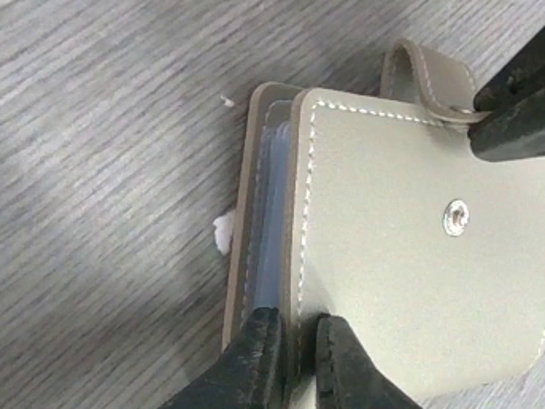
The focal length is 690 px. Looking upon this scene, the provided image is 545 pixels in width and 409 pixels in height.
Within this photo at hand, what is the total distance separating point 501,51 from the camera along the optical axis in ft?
0.675

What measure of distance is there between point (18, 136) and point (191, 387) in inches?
2.21

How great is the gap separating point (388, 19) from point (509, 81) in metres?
0.048

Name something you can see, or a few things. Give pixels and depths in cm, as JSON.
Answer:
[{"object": "card holder", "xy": [426, 257], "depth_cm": 16.1}]

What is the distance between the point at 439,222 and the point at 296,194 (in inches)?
1.75

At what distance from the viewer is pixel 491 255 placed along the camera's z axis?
17.5 cm

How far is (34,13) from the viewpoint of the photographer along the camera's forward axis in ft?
0.403

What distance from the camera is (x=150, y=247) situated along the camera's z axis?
14.1cm

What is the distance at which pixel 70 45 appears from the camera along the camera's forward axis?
127 mm

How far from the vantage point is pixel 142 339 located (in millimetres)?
141

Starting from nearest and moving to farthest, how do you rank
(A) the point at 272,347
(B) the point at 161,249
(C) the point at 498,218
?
(A) the point at 272,347, (B) the point at 161,249, (C) the point at 498,218

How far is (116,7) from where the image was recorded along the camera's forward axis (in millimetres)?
132

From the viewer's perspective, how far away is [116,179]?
13.5 cm

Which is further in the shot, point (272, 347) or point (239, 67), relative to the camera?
point (239, 67)

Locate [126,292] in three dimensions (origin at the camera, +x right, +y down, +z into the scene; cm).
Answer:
(-2.9, 1.8, 13.8)

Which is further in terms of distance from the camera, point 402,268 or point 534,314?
point 534,314

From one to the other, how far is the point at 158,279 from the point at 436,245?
0.066m

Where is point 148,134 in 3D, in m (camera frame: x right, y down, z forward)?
(-0.024, -0.014, 0.138)
